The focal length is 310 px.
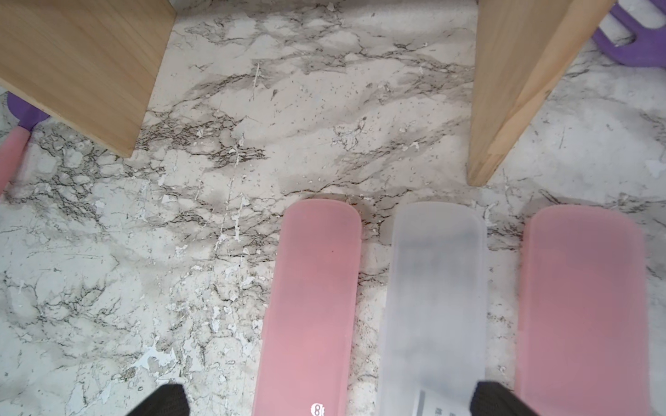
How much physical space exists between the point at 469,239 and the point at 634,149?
0.153 m

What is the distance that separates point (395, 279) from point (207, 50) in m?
0.343

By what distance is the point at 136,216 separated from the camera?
33.5 cm

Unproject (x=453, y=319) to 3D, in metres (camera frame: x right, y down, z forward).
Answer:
(0.096, 0.084, 0.246)

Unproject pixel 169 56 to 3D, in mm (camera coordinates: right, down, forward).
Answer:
(-211, -180, 399)

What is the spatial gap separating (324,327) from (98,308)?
0.246 meters

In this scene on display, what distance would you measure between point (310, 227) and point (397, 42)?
0.213 meters

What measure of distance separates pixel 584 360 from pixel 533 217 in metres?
0.102

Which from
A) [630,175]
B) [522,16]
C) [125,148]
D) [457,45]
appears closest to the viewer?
[522,16]

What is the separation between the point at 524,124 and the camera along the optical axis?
194mm

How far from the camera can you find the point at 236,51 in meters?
0.381

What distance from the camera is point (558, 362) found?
220 millimetres

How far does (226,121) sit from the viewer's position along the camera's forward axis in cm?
35.3

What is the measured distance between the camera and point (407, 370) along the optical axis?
0.796ft

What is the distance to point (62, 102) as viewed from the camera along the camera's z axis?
0.934 ft

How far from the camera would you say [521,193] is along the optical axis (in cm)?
27.5

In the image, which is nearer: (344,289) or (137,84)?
(344,289)

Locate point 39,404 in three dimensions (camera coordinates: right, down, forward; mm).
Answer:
(-298, 185, 287)

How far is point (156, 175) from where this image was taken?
347mm

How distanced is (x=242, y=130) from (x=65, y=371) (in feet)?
0.974

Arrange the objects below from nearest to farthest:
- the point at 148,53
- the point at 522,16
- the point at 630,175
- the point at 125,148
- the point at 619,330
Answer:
the point at 522,16 < the point at 619,330 < the point at 630,175 < the point at 125,148 < the point at 148,53

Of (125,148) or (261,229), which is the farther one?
(125,148)
